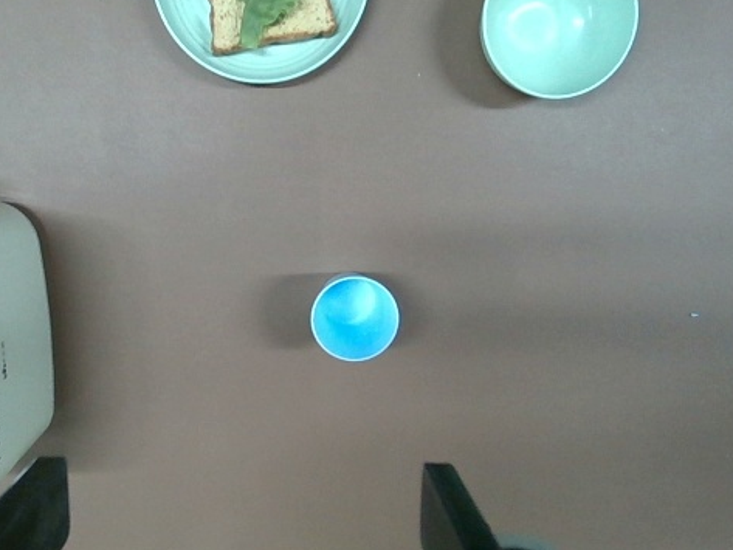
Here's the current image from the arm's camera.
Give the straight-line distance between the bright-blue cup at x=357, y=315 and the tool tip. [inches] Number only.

17.5

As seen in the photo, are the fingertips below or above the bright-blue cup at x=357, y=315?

below

